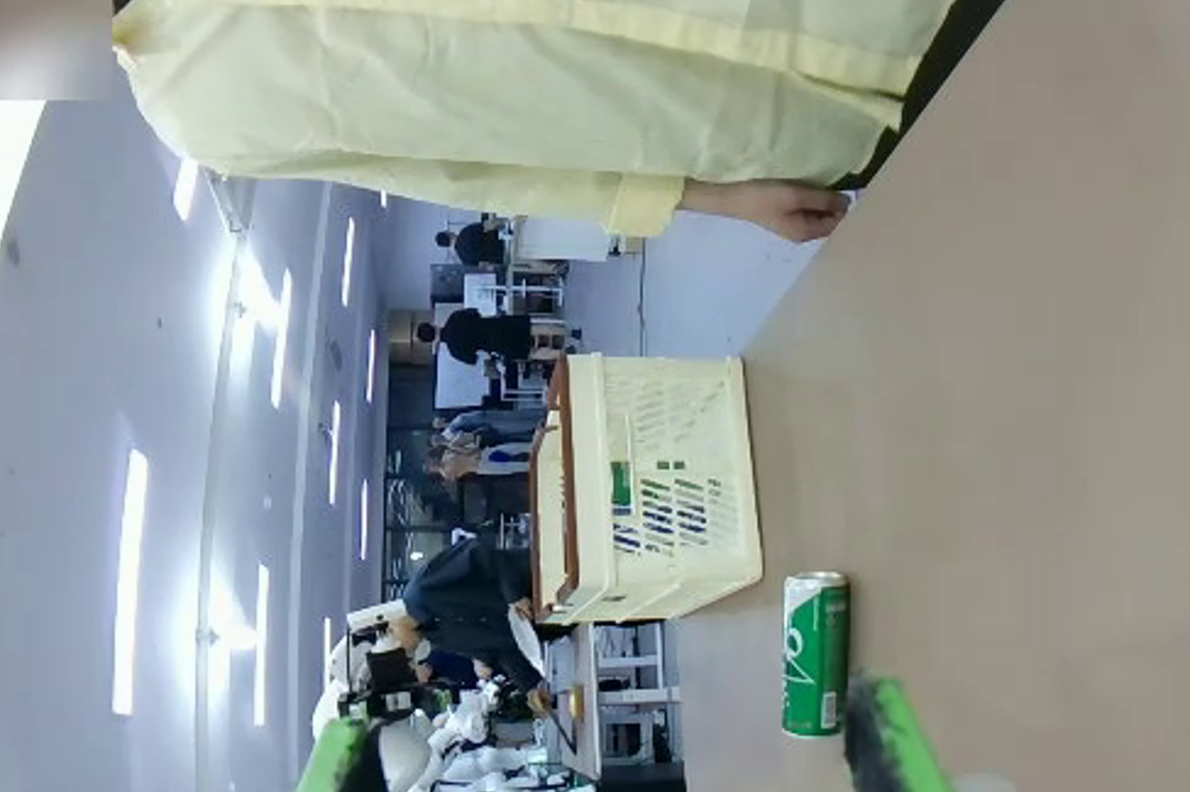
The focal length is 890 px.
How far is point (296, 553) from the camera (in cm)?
453.9
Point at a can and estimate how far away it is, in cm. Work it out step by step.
Location: (814, 651)
Edges: (783, 655), (849, 655)
Size in the image = 849 - 783 = 66 px
True size ~ 5.1 cm
Depth = focal length * true size / size in the image = 890 * 5.1 / 66 = 68.8 cm
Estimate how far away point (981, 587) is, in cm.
48.3
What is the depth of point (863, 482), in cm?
63.9
